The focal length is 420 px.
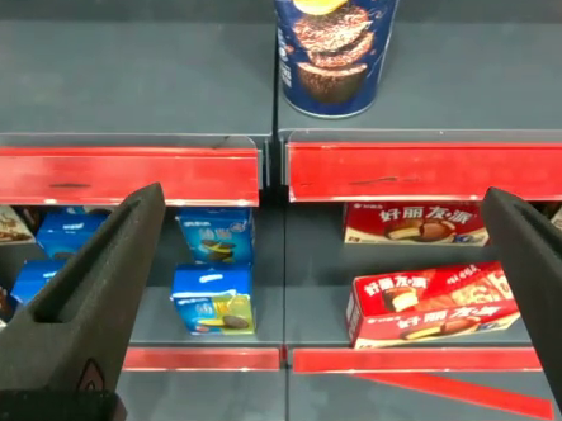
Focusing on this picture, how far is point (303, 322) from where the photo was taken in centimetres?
64.8

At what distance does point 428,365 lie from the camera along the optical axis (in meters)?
0.629

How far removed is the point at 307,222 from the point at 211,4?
0.438 metres

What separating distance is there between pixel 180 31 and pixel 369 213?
0.414 m

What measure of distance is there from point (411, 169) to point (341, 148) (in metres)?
0.054

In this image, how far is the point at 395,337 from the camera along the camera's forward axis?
23.47 inches

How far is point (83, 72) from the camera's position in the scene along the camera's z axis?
1.068 feet

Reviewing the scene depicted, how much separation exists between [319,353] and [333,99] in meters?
0.446

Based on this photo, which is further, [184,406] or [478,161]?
[184,406]

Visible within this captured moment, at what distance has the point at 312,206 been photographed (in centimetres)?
77.2

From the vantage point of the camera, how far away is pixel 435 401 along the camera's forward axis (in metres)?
0.871

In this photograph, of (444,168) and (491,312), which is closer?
(444,168)

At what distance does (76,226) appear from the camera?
1.923ft

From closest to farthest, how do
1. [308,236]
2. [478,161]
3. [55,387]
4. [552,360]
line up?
[55,387] < [552,360] < [478,161] < [308,236]

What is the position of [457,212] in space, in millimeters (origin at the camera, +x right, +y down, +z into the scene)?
(277, 2, 644)

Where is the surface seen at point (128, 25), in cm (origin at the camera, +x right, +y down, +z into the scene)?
(-13.2, -16.0, 36.3)

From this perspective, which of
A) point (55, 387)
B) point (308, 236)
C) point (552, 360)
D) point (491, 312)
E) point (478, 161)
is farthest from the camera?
point (308, 236)

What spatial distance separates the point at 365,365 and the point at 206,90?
0.495 meters

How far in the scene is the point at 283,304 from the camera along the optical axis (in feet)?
2.183

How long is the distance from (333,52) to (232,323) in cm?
44.6

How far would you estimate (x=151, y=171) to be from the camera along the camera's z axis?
0.297m

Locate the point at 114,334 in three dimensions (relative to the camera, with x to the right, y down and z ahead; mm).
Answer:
(-35, 26, 90)

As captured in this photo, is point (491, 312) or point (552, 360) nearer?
point (552, 360)
